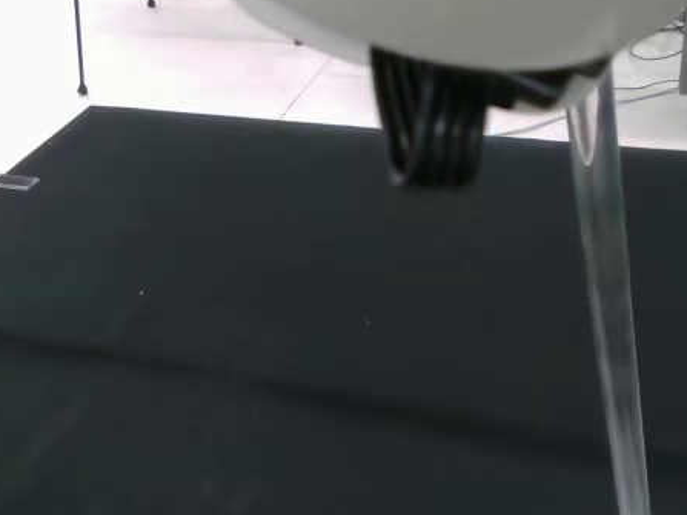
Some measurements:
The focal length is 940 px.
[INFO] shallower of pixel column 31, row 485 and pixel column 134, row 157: Pixel column 31, row 485.
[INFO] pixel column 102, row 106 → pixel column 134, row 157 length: 0.125 meters.
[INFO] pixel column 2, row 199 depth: 0.852 meters.
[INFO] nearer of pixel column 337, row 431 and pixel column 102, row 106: Pixel column 337, row 431.
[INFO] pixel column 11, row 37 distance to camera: 3.152 meters.
